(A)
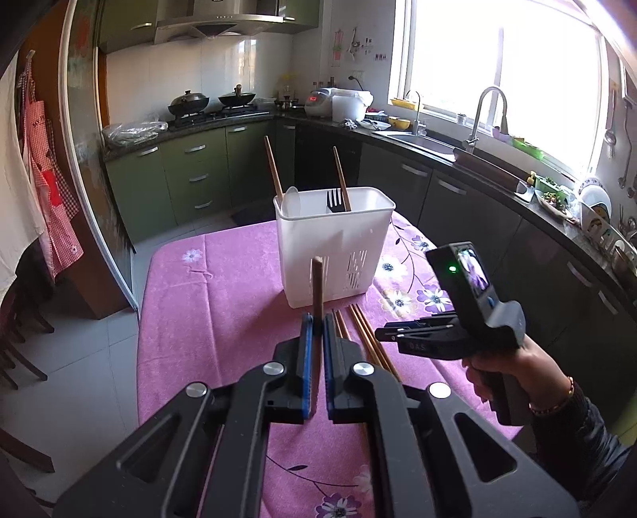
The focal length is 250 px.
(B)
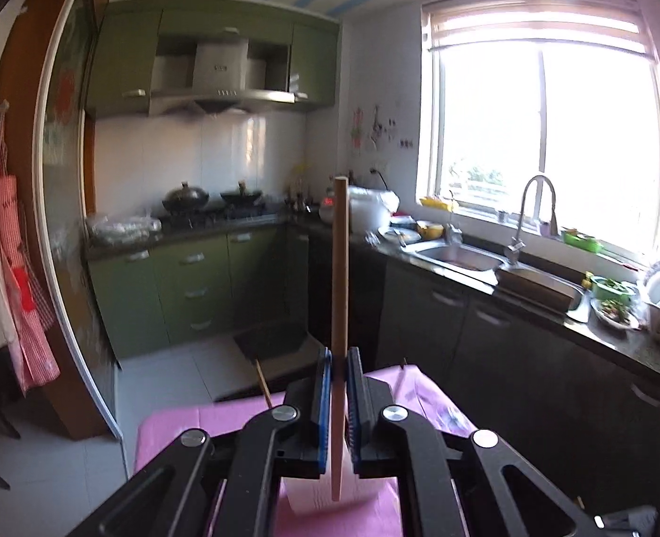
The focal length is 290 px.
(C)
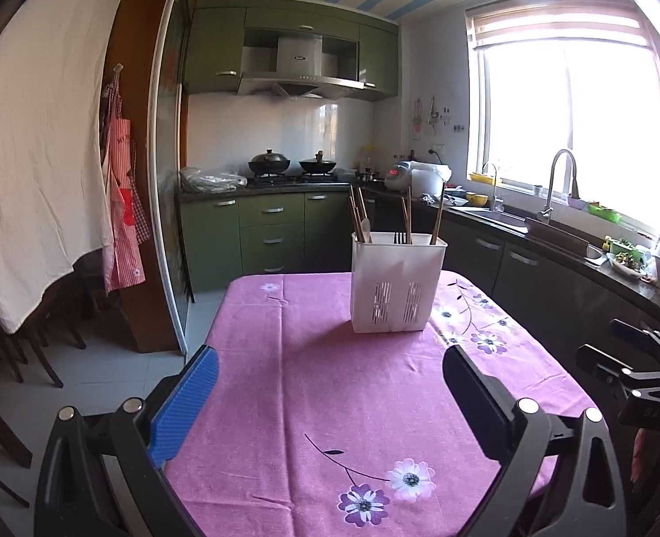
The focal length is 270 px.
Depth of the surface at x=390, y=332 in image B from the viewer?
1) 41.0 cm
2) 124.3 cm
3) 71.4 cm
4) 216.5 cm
2) 124.3 cm
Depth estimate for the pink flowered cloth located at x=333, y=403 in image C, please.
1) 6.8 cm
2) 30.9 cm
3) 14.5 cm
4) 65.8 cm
2) 30.9 cm
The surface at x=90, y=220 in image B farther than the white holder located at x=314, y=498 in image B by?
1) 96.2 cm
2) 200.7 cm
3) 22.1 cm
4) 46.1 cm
1) 96.2 cm
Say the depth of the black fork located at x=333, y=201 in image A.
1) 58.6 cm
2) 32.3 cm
2) 32.3 cm
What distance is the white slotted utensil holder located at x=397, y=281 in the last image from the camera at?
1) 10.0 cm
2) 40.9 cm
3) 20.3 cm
2) 40.9 cm
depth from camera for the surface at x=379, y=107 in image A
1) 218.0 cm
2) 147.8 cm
2) 147.8 cm
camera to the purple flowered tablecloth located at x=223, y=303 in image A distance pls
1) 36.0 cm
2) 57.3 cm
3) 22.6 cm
1) 36.0 cm
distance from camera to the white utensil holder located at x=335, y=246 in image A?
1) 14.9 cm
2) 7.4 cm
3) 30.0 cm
3) 30.0 cm
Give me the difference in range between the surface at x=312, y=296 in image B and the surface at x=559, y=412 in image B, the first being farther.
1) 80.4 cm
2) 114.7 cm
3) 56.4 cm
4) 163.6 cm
2) 114.7 cm
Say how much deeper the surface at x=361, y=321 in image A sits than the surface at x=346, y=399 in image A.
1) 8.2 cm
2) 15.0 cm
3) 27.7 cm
3) 27.7 cm
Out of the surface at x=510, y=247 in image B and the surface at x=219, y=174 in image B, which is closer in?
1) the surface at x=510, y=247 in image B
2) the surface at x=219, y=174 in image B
1) the surface at x=510, y=247 in image B
